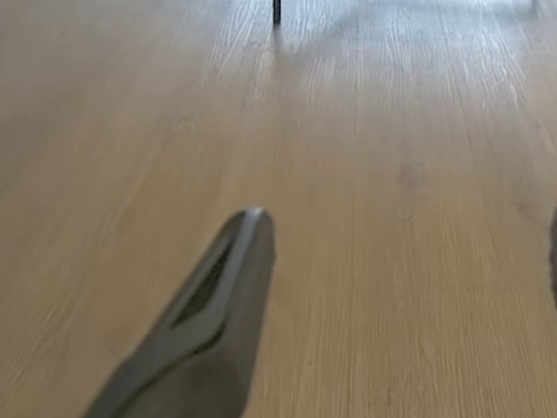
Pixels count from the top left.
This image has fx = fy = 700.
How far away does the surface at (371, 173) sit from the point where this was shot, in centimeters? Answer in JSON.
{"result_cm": 101.5}
